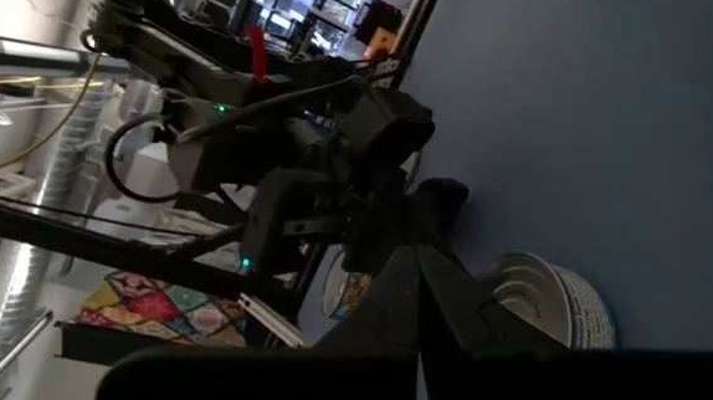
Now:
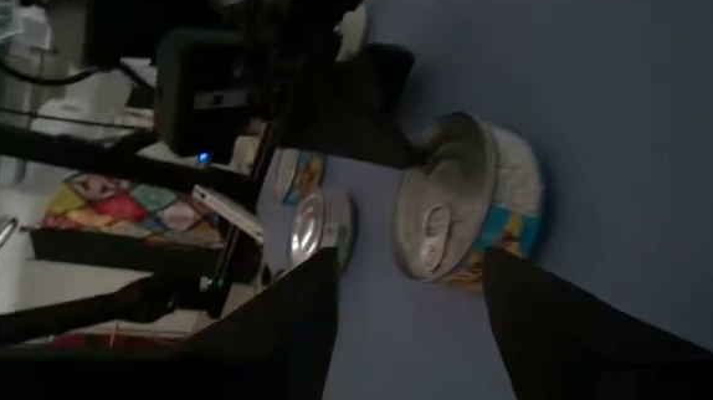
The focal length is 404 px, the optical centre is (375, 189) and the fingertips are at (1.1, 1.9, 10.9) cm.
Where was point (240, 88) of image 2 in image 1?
[321, 218]
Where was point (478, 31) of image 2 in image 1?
[530, 173]
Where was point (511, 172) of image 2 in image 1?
[585, 317]
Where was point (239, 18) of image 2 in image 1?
[321, 157]
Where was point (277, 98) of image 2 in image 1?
[348, 227]
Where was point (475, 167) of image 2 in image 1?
[546, 310]
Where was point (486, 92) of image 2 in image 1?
[542, 228]
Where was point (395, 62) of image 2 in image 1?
[450, 194]
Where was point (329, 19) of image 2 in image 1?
[397, 159]
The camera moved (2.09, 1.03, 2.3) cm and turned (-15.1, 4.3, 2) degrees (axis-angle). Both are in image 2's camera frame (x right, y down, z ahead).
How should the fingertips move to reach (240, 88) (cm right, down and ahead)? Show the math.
Same point in image 1: (321, 218)
Lens distortion: small
Corrected for the turn = (321, 218) rotated by (15.1, -4.3, -2) degrees = (288, 113)
Parallax in x = 288 - 240 = 48 px
Pixels from centre = 288 - 375 = -87 px
Depth = (focal length * move right - pixels from centre * move ahead) / parallax = (404 * 2.09 - (-87) * 2.3) / 48 = (844.36 - (-200.1)) / 48 = 1044.46 / 48 = 21.8 cm
Right of the camera = (x - centre x) * depth / focal length = (240 - 375) * 21.8 / 404 = -7.3 cm
Down from the camera = (y - centre y) * depth / focal length = (88 - 189) * 21.8 / 404 = -5.5 cm
Offset = (right, down, depth) - fingertips = (-7.3, -5.5, 21.8) - (1.1, 1.9, 10.9) = (-8.4, -7.4, 10.9) cm
Would the fingertips close on that exact spot? no
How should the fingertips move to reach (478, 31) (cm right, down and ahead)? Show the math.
Same point in image 1: (530, 173)
Lens distortion: small
Corrected for the turn = (530, 173) rotated by (15.1, -4.3, -2) degrees = (500, 59)
Parallax in y = 59 - 31 = 28 px
Pixels from centre = 59 - 189 = -130 px
Depth = (focal length * move down - pixels from centre * move ahead) / parallax = (404 * 1.03 - (-130) * 2.3) / 28 = (416.12 - (-299)) / 28 = 715.12 / 28 = 25.5 cm
Right of the camera = (x - centre x) * depth / focal length = (478 - 375) * 25.5 / 404 = 6.5 cm
Down from the camera = (y - centre y) * depth / focal length = (31 - 189) * 25.5 / 404 = -10.0 cm
Offset = (right, down, depth) - fingertips = (6.5, -10.0, 25.5) - (1.1, 1.9, 10.9) = (5.4, -11.9, 14.6) cm
Would the fingertips close on that exact spot? no
